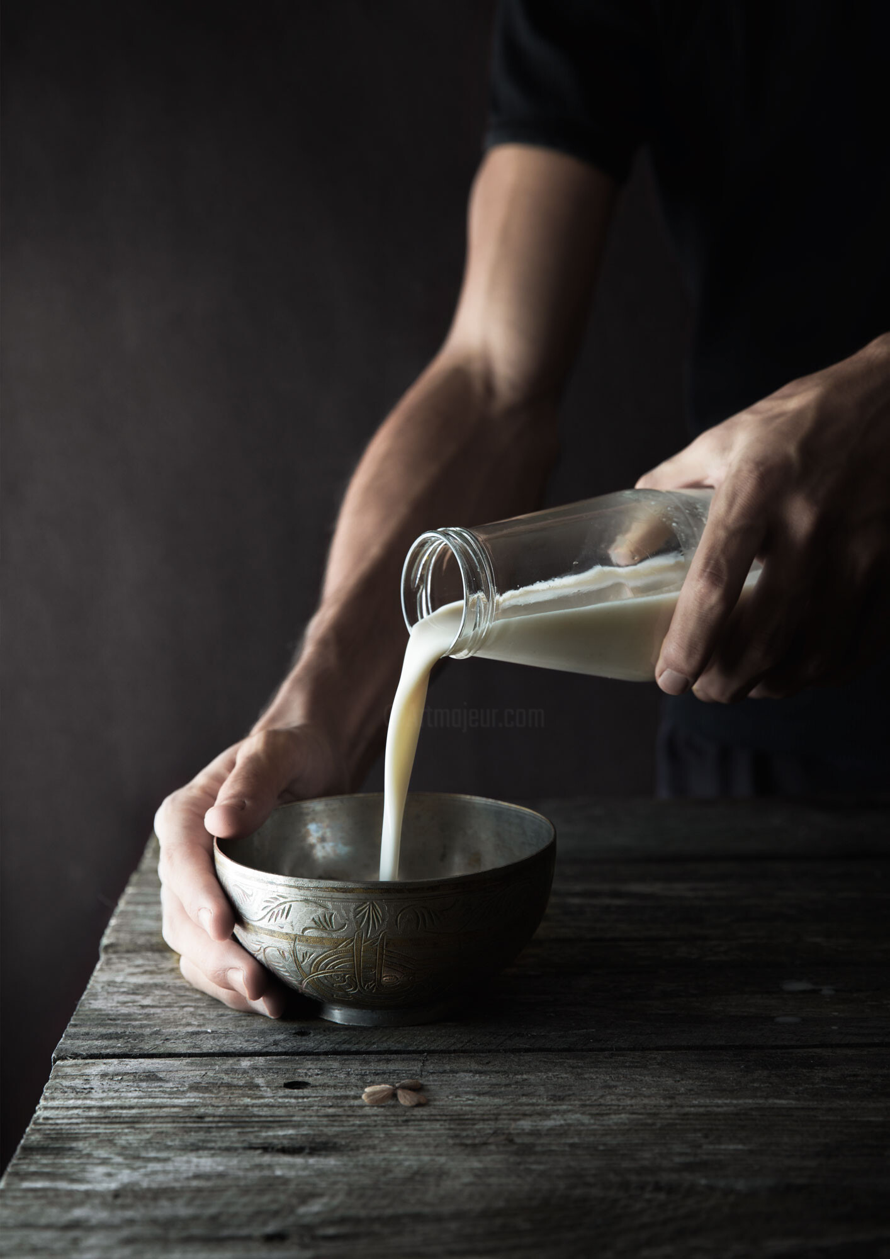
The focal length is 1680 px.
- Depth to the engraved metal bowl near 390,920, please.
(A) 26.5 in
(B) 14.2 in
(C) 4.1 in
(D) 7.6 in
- A
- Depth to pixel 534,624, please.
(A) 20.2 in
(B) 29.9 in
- B
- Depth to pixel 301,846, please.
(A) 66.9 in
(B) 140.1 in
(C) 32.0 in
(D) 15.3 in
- C
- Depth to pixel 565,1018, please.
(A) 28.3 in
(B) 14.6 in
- A
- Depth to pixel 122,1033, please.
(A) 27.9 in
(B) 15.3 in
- A
